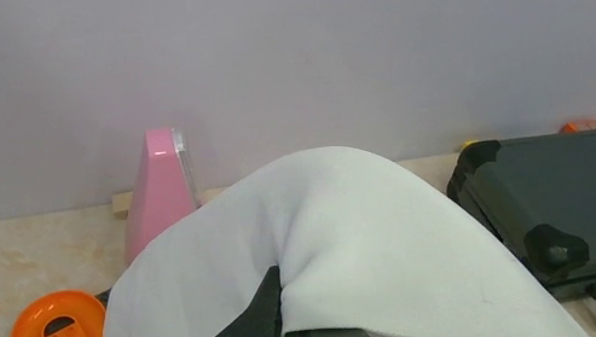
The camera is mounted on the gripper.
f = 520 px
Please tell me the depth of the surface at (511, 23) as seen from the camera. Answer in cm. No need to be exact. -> 68
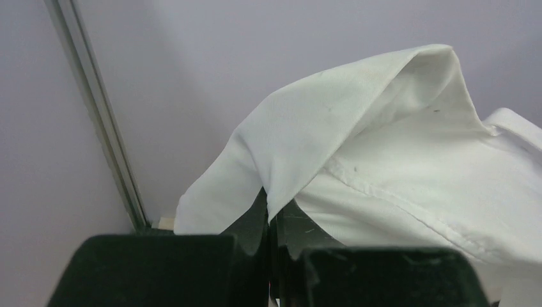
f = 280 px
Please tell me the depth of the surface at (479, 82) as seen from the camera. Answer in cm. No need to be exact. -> 56
